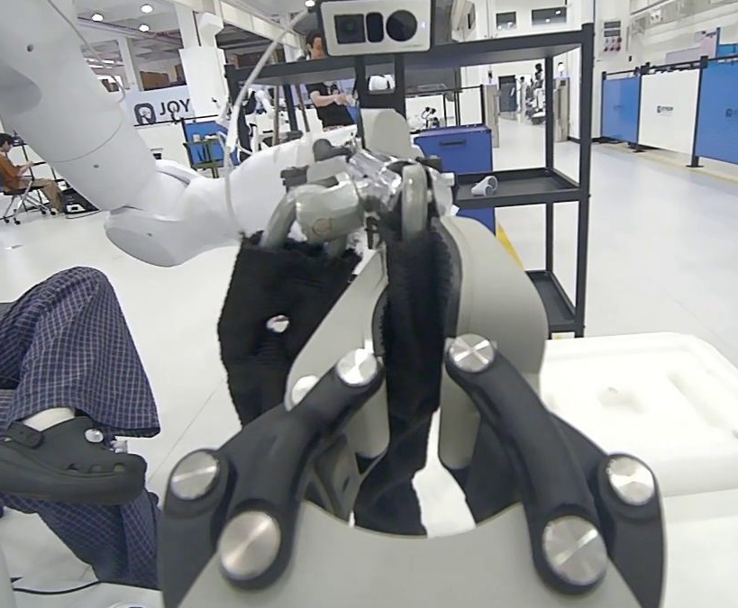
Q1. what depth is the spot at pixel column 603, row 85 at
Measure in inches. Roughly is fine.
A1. About 186 inches.

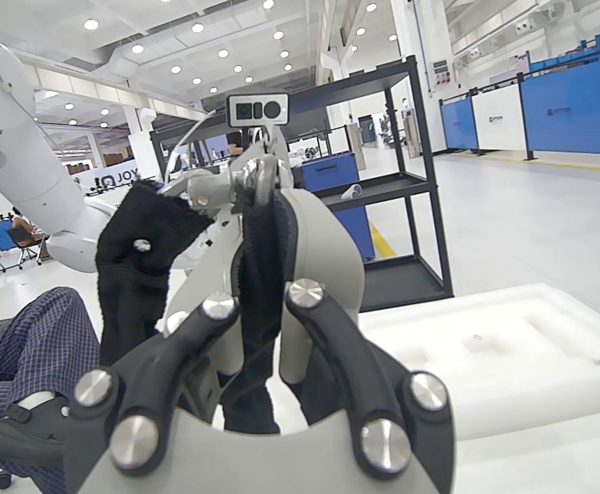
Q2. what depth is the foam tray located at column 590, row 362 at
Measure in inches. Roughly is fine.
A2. About 15 inches.

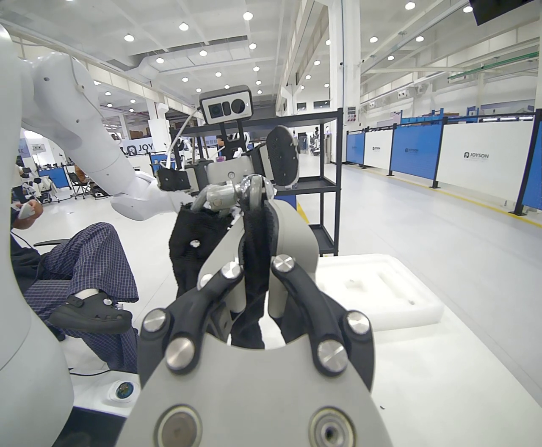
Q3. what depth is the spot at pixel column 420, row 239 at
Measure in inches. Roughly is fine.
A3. About 73 inches.

